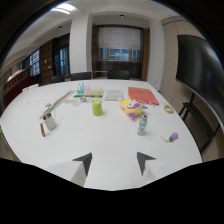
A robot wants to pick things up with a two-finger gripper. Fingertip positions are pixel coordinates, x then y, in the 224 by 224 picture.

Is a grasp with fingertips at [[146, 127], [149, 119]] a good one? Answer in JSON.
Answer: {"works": false, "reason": "slips"}

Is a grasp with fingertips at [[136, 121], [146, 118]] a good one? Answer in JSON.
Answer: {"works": true}

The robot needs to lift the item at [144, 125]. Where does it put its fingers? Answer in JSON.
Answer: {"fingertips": [[138, 121], [148, 122]]}

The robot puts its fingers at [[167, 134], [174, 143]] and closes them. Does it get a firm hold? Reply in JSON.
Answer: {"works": true}

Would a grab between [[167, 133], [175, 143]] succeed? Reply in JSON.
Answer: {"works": true}

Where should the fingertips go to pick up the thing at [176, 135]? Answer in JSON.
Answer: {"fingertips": [[170, 134], [175, 141]]}

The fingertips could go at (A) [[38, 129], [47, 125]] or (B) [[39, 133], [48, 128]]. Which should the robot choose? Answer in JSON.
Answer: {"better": "A", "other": "misses"}

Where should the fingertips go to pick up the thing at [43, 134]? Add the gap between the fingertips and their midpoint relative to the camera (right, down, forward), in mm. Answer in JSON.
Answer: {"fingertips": [[39, 128], [46, 126]], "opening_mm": 55, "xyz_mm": [-414, 88, 392]}

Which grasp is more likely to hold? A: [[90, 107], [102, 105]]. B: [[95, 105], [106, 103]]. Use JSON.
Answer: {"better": "A", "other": "finger_hits_object"}

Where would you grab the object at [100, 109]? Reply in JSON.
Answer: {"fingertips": [[91, 106], [102, 106]]}

